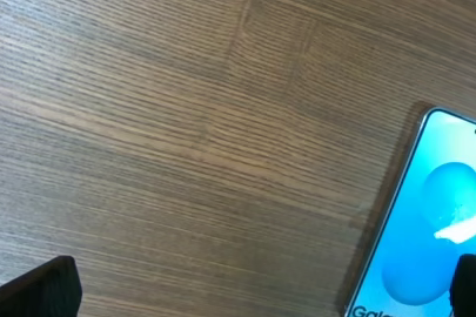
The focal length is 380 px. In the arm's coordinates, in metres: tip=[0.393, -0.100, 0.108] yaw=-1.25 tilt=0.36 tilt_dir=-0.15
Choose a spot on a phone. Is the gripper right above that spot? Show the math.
Phone: pixel (463, 157)
Spot straight below the gripper: (229, 171)
Gap right in the image ≈ 0.143 m
Gap up in the image ≈ 0.007 m
Image right, in the arm's axes = (cos(yaw), sin(yaw)) = (cos(-1.25), sin(-1.25)) = (0.315, -0.949)
Image up, in the arm's axes = (-sin(yaw), cos(yaw)) = (0.949, 0.315)
Move = gap right × image right + gap up × image up = 0.143 × (0.315, -0.949) + 0.007 × (0.949, 0.315) = (0.052, -0.134) m
Target = tip + move = (0.393, -0.100) + (0.052, -0.134) = (0.445, -0.234) m
Distance to move = √(0.052² + (-0.134)²) = 0.144 m
Lined up (within 0.02 m)? 0.144 ≥ 0.02, so no
